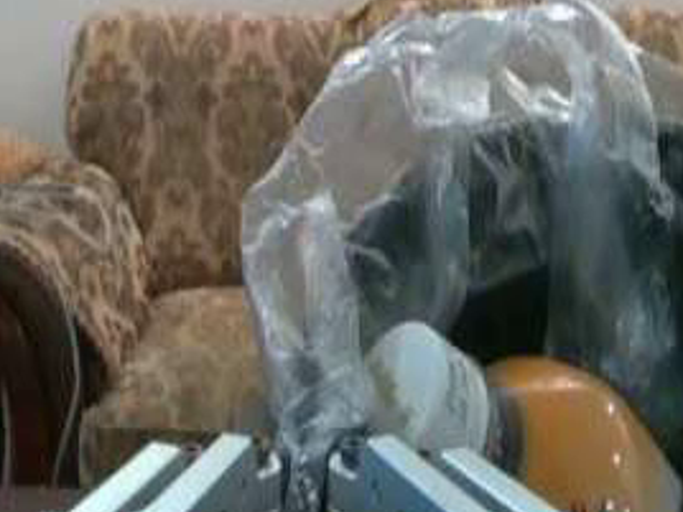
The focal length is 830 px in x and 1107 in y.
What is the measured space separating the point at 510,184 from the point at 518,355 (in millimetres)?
38

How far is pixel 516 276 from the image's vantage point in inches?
9.34

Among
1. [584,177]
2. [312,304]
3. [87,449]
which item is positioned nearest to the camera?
[312,304]

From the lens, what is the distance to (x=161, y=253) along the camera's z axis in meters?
2.000

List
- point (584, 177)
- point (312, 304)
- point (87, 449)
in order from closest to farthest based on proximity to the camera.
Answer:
point (312, 304)
point (584, 177)
point (87, 449)

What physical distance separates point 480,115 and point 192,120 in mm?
1833

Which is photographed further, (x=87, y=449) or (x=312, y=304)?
(x=87, y=449)

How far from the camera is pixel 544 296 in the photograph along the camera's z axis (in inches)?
9.58

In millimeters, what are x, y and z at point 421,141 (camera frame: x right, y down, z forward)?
(21, -24, 224)

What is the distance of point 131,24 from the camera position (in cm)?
197.5

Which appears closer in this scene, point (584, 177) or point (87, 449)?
point (584, 177)

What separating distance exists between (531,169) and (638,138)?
1.37 inches

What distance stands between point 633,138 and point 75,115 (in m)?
1.918

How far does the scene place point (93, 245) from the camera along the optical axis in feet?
5.564

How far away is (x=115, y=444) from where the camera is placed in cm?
146.6

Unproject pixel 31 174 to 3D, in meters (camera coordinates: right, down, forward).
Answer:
(-0.766, -0.151, 1.964)

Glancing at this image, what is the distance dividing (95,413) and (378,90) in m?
1.370

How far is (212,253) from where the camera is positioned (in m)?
2.004

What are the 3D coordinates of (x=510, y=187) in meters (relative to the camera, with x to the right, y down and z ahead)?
(0.046, -0.015, 0.234)

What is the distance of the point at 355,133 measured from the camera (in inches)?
9.03

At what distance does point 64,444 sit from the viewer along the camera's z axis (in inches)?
58.98

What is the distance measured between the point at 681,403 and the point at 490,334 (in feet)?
0.218
